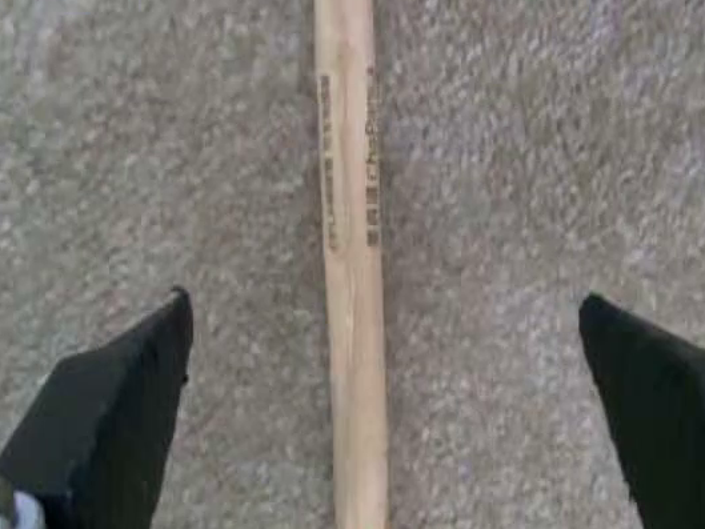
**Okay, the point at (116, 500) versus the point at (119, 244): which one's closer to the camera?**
The point at (116, 500)

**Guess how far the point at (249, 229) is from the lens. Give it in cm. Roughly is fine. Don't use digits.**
Eighteen centimetres

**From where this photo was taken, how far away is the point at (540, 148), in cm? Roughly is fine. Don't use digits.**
Twenty centimetres

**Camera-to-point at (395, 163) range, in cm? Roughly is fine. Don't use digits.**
Nineteen centimetres

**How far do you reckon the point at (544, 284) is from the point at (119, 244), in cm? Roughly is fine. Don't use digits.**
Twelve centimetres

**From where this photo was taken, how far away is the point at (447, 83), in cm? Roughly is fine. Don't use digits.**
Nineteen centimetres

